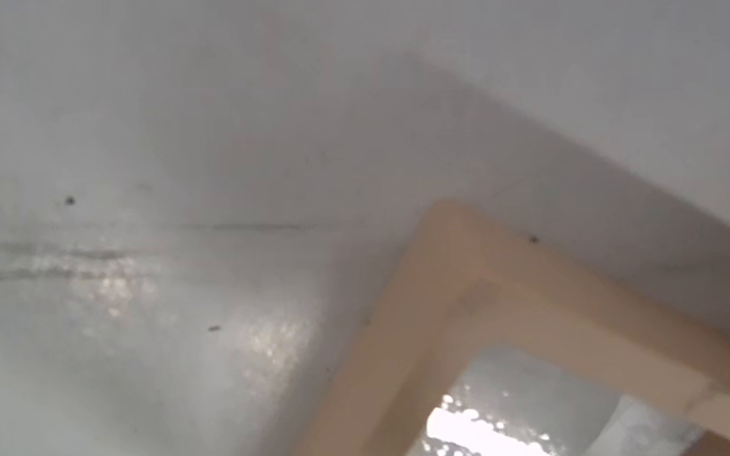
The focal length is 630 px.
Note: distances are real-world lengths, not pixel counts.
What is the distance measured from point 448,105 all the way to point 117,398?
0.065 m

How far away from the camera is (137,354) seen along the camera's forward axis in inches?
3.64

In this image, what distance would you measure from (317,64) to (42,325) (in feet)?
0.175

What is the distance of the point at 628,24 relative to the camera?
3.24 inches

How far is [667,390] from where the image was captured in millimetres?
85

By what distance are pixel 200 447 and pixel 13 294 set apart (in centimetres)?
3.8

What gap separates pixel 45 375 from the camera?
0.092 metres

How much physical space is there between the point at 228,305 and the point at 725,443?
0.277 ft

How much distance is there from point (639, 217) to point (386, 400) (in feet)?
0.142

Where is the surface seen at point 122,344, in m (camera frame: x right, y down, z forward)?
(-0.037, 0.017, 0.091)

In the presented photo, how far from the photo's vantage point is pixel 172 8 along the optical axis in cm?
7.3

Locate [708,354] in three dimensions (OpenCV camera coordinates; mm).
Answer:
(46, 17, 93)

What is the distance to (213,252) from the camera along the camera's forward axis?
3.42 inches

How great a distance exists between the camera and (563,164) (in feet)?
0.291

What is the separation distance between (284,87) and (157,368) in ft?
0.148

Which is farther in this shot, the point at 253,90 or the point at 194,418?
the point at 194,418

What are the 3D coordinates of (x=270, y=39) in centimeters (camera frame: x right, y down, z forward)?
(-1.2, -2.1, 7.6)

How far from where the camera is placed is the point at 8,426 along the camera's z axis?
0.094 metres

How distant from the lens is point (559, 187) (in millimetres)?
90
